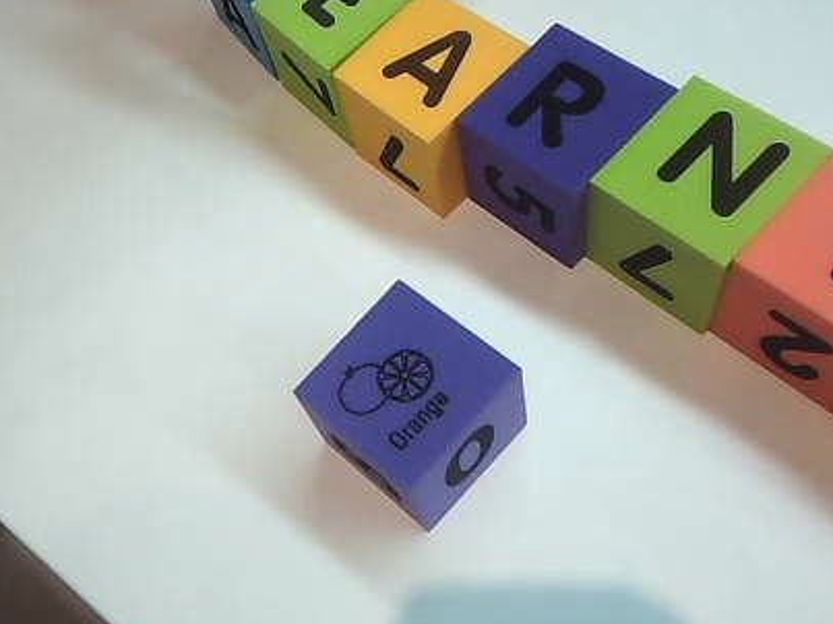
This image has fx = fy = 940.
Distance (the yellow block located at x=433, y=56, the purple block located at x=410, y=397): 13.1cm
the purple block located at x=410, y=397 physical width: 6.7cm
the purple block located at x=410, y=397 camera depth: 29.2cm
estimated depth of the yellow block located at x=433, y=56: 34.1cm
